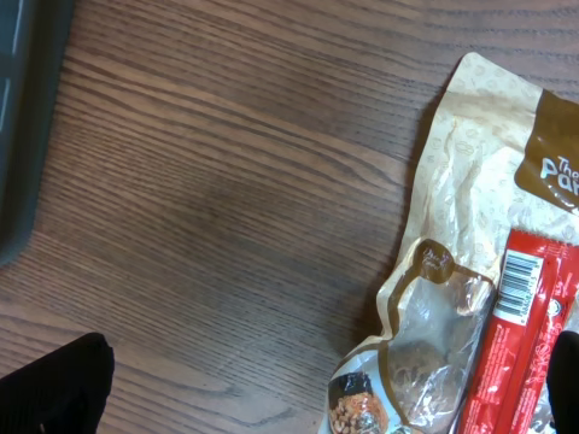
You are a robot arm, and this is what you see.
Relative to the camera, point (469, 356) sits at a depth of 18.8cm.
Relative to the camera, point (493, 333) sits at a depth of 17.9cm.
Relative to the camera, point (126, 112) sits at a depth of 23.5cm.
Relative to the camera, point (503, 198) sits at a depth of 17.8cm.
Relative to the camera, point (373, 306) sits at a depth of 22.3cm.
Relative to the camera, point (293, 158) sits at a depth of 22.0cm.
